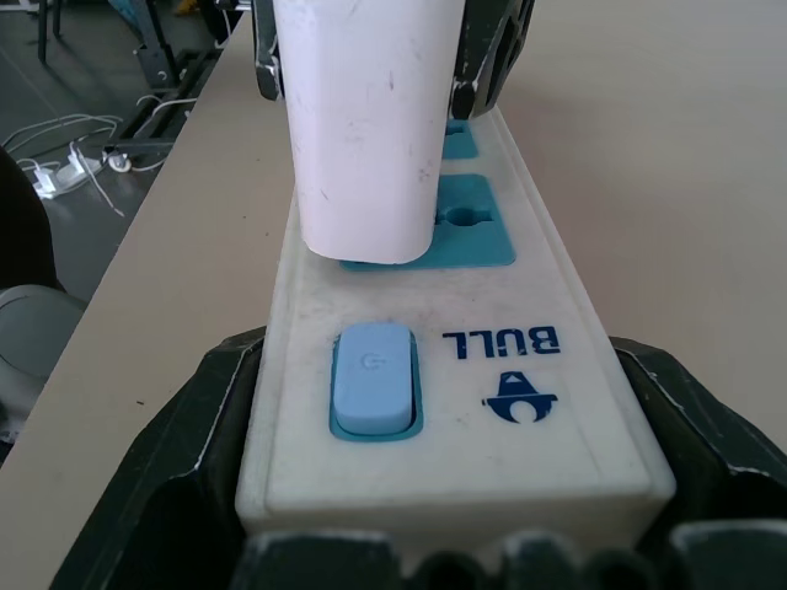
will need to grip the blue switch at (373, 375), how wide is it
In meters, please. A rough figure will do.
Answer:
roughly 0.01 m
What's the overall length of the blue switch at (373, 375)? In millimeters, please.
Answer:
I make the blue switch at (373, 375) about 17 mm.
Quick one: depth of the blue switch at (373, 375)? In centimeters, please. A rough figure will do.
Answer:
Approximately 7 cm.
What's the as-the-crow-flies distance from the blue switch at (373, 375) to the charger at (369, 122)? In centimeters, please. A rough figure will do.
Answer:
I'd say 3 cm.
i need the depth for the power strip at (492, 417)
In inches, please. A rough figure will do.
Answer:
I'd estimate 3 in.
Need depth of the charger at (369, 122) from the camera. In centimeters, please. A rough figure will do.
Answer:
Its depth is about 7 cm.
